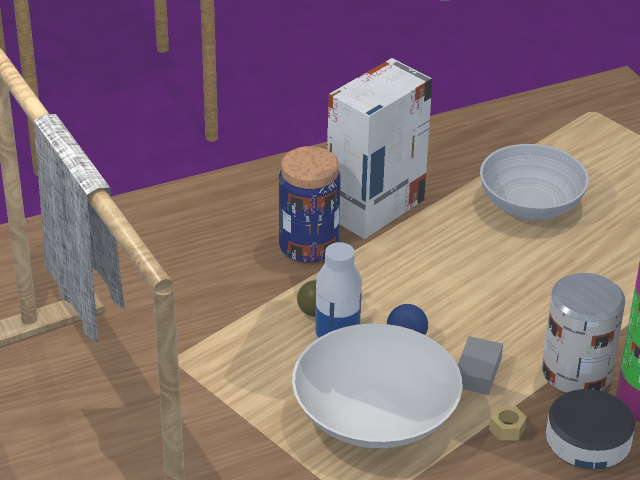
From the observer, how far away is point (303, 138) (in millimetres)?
3589

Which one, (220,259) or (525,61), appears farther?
(525,61)

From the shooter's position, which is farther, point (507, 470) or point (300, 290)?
point (300, 290)

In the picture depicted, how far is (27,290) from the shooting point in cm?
172.6

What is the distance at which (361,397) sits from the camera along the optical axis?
1.686 metres

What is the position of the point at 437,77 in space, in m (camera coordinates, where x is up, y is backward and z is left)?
(0.374, -3.786, -0.271)

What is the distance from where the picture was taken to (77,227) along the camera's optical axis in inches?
56.12

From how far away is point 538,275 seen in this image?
6.065 ft

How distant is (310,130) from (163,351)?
7.595 ft

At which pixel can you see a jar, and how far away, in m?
[308,203], 1.801 m

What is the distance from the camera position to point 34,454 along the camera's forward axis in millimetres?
1624

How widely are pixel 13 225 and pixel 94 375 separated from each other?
0.179 meters

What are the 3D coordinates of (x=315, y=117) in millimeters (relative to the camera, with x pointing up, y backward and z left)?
(272, -3653, 10)

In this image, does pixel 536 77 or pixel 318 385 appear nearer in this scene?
pixel 318 385

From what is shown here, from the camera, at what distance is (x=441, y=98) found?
3719 millimetres

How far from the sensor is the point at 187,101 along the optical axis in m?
3.695

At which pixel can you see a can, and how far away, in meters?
[582, 332], 1.641 meters

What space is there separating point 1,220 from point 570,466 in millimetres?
1965

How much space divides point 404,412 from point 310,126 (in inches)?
78.89
